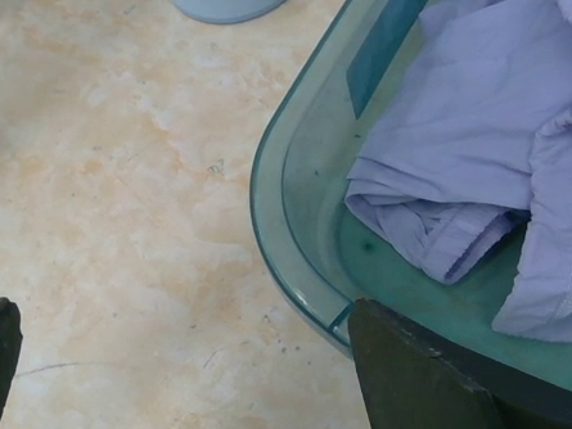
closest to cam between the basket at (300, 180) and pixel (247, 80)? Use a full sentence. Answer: Comparing how far the basket at (300, 180) and pixel (247, 80) are from the camera, the nearer is the basket at (300, 180).
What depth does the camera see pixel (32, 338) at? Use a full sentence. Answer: Pixel (32, 338) lies at roughly 32.8 centimeters from the camera.
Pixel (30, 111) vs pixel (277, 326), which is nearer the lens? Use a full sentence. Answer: Measured from the camera, the closer of pixel (30, 111) and pixel (277, 326) is pixel (277, 326).
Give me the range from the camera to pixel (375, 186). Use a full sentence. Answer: The z-distance from the camera to pixel (375, 186) is 30.9 centimeters.
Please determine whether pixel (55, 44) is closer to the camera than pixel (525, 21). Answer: no
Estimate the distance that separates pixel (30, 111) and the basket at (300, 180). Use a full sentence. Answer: The 3D distance between pixel (30, 111) and the basket at (300, 180) comes to 23.0 centimeters.
